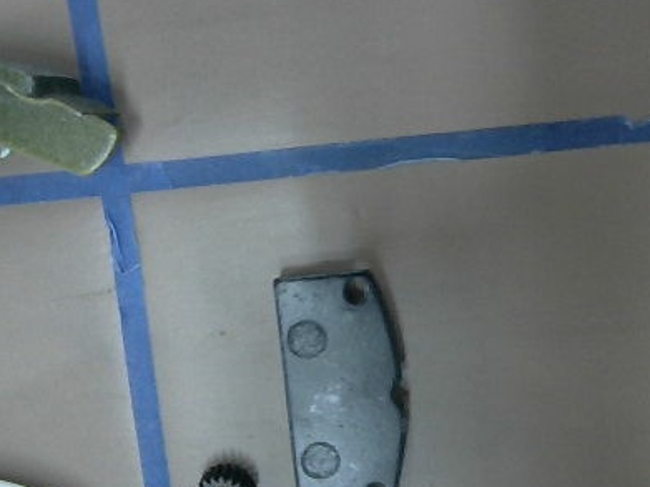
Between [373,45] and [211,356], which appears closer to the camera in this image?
[373,45]

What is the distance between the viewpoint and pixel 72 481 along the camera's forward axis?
0.970ft

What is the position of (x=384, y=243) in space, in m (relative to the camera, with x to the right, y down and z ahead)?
(0.021, 0.000, 0.267)

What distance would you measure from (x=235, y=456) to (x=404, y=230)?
0.106 meters

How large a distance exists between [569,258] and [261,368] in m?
0.116

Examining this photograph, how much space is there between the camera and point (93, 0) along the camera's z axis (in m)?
0.262

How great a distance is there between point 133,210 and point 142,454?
0.092 metres

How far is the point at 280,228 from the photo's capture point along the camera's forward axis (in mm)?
270

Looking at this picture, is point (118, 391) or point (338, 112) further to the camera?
point (118, 391)

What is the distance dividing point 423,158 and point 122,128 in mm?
103

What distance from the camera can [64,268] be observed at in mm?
280

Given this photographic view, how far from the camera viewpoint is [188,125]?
266 millimetres

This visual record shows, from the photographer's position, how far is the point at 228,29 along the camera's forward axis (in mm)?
259

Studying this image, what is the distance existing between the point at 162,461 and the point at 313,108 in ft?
0.465

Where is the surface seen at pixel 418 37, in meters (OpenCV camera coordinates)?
(0.031, -0.068, 0.254)

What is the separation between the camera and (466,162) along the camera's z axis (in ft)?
0.852

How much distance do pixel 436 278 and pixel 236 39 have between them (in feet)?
0.347

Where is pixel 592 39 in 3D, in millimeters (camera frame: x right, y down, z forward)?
(88, -67, 248)

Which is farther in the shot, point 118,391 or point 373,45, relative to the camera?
point 118,391

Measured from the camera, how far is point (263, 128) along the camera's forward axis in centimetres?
26.4

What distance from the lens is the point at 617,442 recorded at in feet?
0.895
